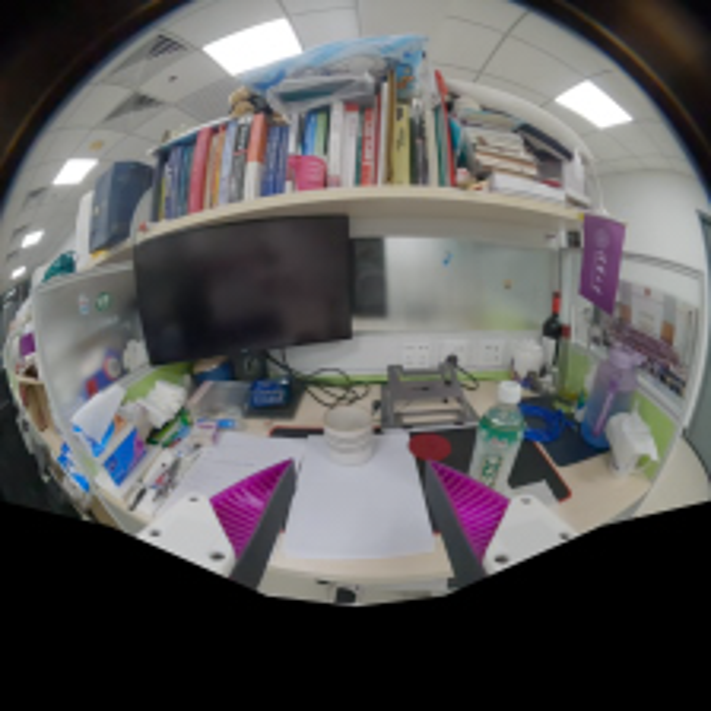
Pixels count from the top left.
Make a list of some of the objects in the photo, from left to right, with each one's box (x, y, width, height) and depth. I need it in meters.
1. black computer monitor: [133, 216, 219, 149], 0.614 m
2. white paper sheet: [162, 432, 143, 82], 0.493 m
3. book: [187, 127, 26, 86], 0.460 m
4. book: [229, 114, 25, 89], 0.489 m
5. book: [244, 114, 26, 86], 0.497 m
6. book: [260, 124, 19, 73], 0.519 m
7. white paper sheet: [282, 432, 153, 127], 0.379 m
8. white cup: [324, 406, 51, 61], 0.447 m
9. book: [327, 102, 19, 85], 0.436 m
10. book: [340, 102, 19, 85], 0.439 m
11. book: [362, 108, 16, 79], 0.426 m
12. book: [390, 102, 19, 82], 0.442 m
13. red round coaster: [409, 435, 42, 25], 0.519 m
14. clear plastic bottle: [470, 381, 54, 108], 0.284 m
15. blue cable: [521, 403, 50, 38], 0.511 m
16. dark wine bottle: [543, 292, 19, 79], 0.656 m

